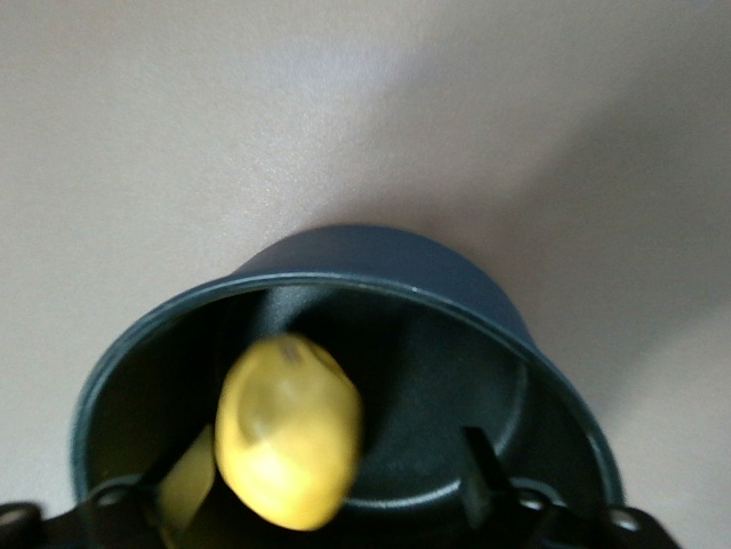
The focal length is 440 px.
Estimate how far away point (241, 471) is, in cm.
15.4
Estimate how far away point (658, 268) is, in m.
0.18
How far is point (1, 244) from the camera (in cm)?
22.2
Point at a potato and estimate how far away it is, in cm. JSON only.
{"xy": [288, 440], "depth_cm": 15.3}
